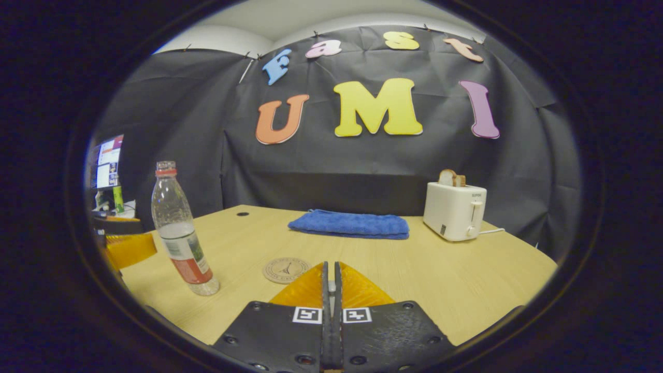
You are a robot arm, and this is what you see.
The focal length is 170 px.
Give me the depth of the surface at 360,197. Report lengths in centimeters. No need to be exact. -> That's 65 centimeters.
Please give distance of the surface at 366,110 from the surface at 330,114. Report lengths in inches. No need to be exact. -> It comes to 7 inches.
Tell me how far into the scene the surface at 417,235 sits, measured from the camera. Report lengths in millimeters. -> It's about 435 millimeters away.
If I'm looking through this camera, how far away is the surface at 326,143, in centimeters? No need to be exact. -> About 68 centimeters from the camera.
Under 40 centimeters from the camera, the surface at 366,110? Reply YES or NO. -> NO
